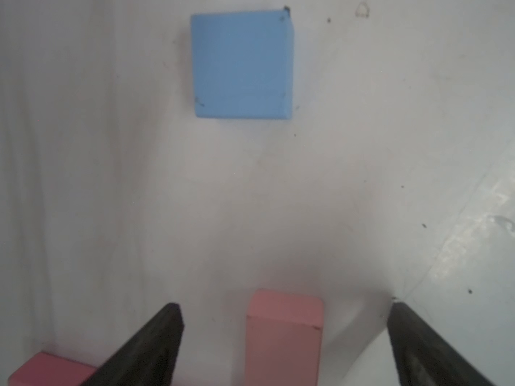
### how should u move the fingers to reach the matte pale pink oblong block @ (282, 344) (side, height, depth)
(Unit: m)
Head 0.002 m to the left, 0.005 m down and 0.006 m back.

